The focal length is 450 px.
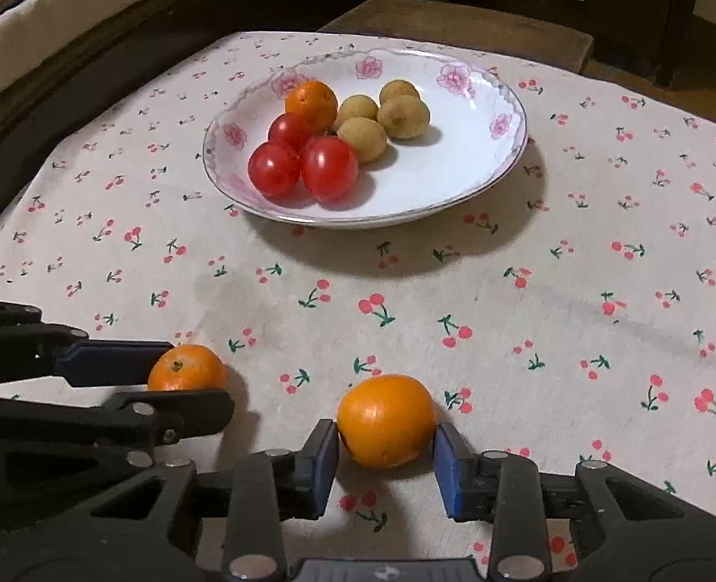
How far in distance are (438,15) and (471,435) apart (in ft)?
1.521

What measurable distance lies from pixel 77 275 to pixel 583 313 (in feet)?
0.935

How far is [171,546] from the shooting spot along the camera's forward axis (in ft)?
0.183

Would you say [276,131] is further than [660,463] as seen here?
Yes

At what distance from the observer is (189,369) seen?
171mm

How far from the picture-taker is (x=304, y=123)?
0.848 feet

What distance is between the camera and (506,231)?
22.5 centimetres

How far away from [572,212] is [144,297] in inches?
9.39

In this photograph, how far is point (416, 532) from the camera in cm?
14.8

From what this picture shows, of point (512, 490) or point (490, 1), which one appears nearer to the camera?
point (512, 490)

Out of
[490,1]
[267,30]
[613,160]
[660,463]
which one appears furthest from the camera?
[490,1]

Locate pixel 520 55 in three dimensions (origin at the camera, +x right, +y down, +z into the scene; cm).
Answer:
(14.9, -22.6, 37.0)

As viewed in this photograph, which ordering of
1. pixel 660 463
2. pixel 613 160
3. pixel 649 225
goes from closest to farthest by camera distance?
pixel 660 463
pixel 649 225
pixel 613 160

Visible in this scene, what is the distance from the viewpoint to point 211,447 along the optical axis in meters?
0.177

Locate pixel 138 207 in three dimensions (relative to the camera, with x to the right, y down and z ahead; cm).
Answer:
(-14.4, -5.7, 27.3)

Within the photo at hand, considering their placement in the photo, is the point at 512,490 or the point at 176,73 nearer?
the point at 512,490

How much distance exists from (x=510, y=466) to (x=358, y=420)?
57 millimetres

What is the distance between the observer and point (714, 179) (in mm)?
233

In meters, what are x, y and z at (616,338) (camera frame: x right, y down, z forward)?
(0.116, 0.020, 0.181)

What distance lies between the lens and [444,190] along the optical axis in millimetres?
236

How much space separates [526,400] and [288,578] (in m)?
0.142

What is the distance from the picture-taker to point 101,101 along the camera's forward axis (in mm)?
363

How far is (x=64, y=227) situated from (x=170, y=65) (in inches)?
9.52
